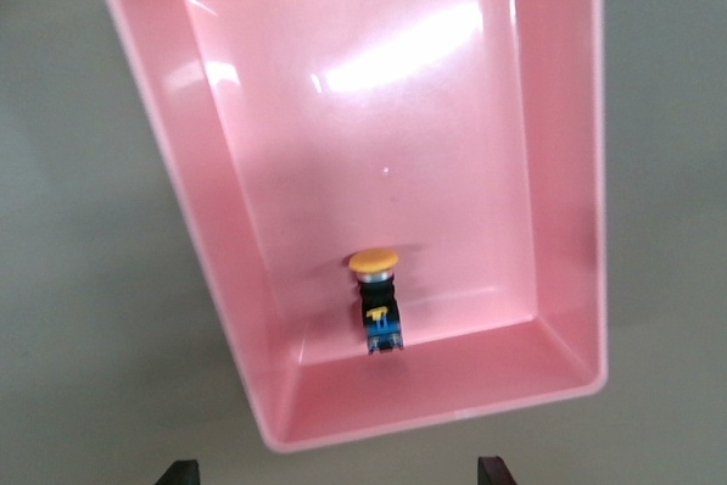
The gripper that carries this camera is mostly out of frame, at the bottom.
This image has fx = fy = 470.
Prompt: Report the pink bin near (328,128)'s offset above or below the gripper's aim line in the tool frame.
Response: Up by 6.3 inches

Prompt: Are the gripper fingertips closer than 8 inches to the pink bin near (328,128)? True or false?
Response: False

